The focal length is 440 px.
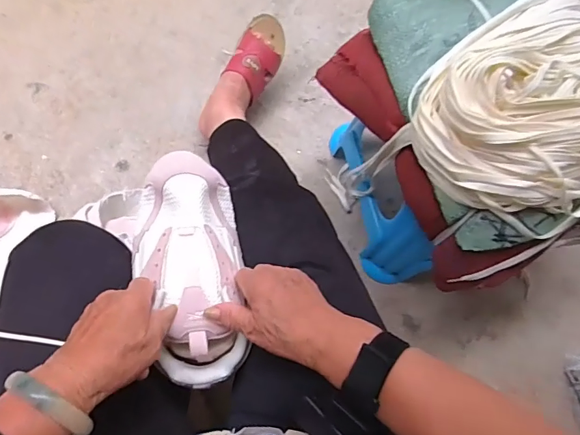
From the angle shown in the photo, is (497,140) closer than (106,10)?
Yes

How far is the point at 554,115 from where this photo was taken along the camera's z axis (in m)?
0.461

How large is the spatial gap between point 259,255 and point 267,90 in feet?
1.647

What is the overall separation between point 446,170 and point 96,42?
0.740 m

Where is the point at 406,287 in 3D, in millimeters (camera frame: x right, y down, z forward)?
(201, 121, 767)

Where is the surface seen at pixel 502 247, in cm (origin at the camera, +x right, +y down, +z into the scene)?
(23.6, 3.3, 50.0)

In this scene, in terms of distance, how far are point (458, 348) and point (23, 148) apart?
0.869 m

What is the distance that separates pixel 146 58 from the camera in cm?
86.1

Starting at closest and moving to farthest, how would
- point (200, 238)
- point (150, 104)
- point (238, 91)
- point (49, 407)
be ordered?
point (49, 407) < point (200, 238) < point (238, 91) < point (150, 104)

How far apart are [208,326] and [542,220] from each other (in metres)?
0.378

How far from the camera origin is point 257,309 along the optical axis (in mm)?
354

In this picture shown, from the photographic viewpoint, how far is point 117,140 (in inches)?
32.09

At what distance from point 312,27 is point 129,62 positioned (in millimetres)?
382

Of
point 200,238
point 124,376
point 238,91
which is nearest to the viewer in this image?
point 124,376

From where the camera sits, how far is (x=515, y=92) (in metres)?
0.466

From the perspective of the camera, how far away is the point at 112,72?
848mm

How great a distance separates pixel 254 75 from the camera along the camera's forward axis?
75.8 cm

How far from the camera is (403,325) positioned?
764 millimetres

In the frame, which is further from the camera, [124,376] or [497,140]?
[497,140]

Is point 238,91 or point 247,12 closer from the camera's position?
point 238,91

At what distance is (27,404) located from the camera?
269mm

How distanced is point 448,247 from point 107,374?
1.310 feet

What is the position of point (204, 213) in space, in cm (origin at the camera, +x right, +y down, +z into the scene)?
(-8.5, -0.4, 42.8)
